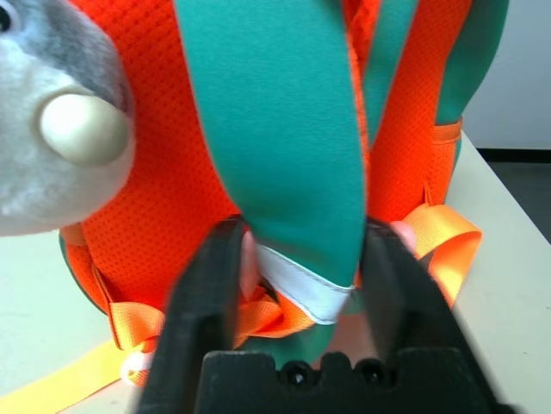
<question>Would you say the surface at (x=165, y=333) or the teal strap near (x=293, y=129) is farther from the camera?</question>
<answer>The teal strap near (x=293, y=129).</answer>
<question>Would you say the surface at (x=303, y=293) or the surface at (x=157, y=296) is farther from the camera?</question>
<answer>The surface at (x=157, y=296).</answer>
<question>Would you say the surface at (x=161, y=60) or the surface at (x=390, y=150) is farther from the camera?</question>
<answer>The surface at (x=390, y=150).</answer>
